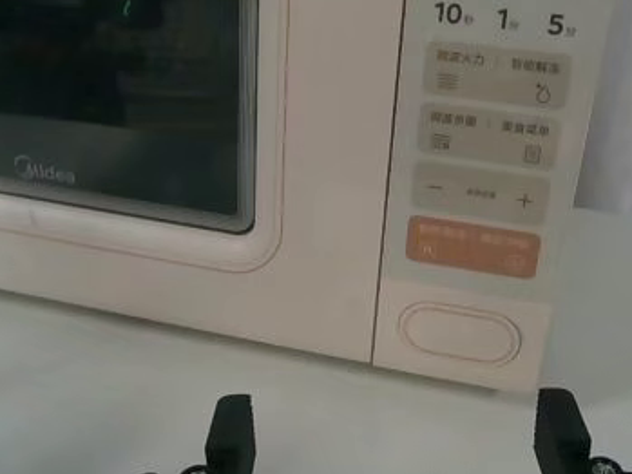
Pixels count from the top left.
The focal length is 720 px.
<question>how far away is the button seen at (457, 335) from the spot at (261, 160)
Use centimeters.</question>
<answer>around 12.2cm</answer>
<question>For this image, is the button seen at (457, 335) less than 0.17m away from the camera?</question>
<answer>no</answer>
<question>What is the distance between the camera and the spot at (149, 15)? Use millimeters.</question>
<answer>around 312mm</answer>
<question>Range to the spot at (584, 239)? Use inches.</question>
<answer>around 20.3in</answer>
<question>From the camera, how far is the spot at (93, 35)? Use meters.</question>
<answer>around 0.324m</answer>
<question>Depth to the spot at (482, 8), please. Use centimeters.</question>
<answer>around 26.8cm</answer>
